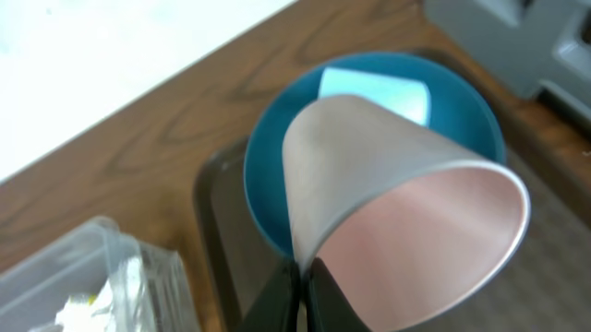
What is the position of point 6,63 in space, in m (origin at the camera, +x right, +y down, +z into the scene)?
(-0.339, -0.121, 0.346)

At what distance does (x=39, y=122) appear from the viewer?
415mm

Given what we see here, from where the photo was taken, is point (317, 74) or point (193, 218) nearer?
point (317, 74)

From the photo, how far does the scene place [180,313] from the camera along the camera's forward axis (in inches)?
10.06

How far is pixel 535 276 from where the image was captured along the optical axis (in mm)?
214

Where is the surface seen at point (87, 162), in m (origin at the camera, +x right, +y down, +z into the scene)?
(-0.296, -0.005, 0.418)

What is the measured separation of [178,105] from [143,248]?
0.717ft

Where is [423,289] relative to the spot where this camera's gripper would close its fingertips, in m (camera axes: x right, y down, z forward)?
(0.052, 0.016, 0.025)

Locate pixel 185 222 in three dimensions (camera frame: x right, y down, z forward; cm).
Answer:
(-12.2, 6.1, 32.5)

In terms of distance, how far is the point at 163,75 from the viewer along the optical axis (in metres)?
0.436

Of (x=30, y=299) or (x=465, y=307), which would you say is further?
(x=30, y=299)

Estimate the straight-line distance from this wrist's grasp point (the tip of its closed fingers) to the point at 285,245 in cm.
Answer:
14.4

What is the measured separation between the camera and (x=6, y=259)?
1.269 feet

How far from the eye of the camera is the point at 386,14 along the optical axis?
364 millimetres

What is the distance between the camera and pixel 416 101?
237 millimetres

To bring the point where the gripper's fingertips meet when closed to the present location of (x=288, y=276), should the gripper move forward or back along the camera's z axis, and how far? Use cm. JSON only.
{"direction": "back", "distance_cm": 1.8}

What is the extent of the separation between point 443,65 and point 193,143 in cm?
29.7

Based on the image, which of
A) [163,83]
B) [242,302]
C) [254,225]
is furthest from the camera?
[163,83]

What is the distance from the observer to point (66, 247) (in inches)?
9.65

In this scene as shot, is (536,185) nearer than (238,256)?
Yes

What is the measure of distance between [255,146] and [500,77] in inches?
9.33

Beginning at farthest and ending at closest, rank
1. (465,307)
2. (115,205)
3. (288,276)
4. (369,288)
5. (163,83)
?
1. (163,83)
2. (115,205)
3. (465,307)
4. (369,288)
5. (288,276)

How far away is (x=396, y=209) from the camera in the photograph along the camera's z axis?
0.465 ft

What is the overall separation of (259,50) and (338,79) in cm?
19.6

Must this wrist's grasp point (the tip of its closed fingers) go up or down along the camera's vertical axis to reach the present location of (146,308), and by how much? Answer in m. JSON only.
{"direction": "down", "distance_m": 0.074}

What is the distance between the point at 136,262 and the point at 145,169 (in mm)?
163

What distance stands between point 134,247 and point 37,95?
0.290 m
